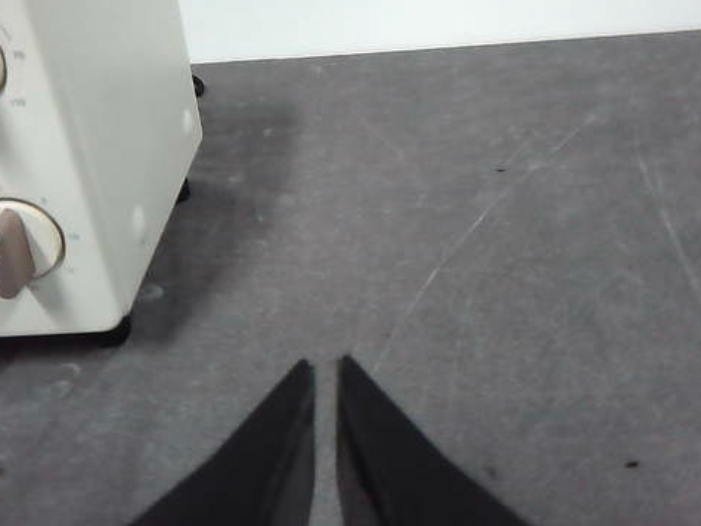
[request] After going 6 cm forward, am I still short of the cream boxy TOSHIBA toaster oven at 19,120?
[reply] yep
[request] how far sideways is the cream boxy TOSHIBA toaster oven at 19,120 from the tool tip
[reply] left by 4.4 in
